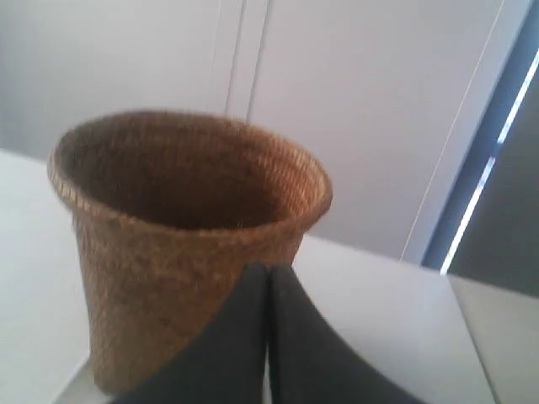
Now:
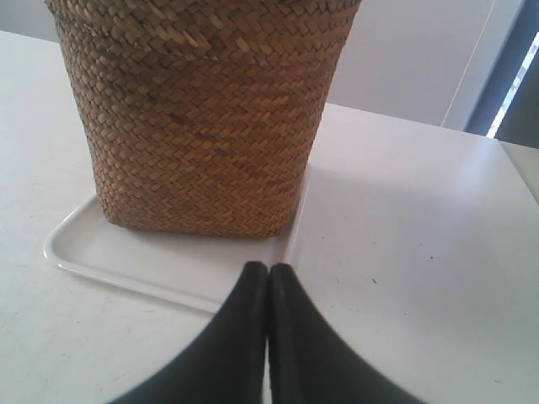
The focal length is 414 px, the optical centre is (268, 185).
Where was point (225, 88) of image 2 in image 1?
[203, 302]
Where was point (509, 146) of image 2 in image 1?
[456, 287]
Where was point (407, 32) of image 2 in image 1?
[369, 171]
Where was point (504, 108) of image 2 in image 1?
[457, 238]
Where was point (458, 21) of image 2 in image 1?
[412, 165]
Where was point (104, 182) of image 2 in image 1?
[99, 359]
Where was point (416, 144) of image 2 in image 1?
[374, 286]
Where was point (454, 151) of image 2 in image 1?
[407, 295]
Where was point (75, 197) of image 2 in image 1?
[69, 359]
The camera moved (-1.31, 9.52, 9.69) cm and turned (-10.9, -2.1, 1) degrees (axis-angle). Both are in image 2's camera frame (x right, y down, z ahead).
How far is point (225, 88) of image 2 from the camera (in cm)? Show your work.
Same point in image 1: (203, 302)
Lens distortion: small
With the camera's turn undone = (203, 302) rotated by (10.9, 2.1, -1) degrees = (222, 221)
Parallax in y = 221 - 88 = 133 px
Pixels from centre = 221 - 185 = 36 px
Depth = (focal length * move down - pixels from centre * move ahead) / parallax = (414 * 9.52 - 36 * 9.69) / 133 = (3941.28 - 348.84) / 133 = 3592.44 / 133 = 27.0 cm
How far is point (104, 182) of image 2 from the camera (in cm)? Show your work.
Same point in image 1: (99, 359)
Lens distortion: small
With the camera's turn undone = (99, 359) rotated by (10.9, 2.1, -1) degrees = (128, 273)
Parallax in y = 273 - 182 = 91 px
Pixels from centre = 273 - 185 = 88 px
Depth = (focal length * move down - pixels from centre * move ahead) / parallax = (414 * 9.52 - 88 * 9.69) / 91 = (3941.28 - 852.72) / 91 = 3088.56 / 91 = 33.9 cm
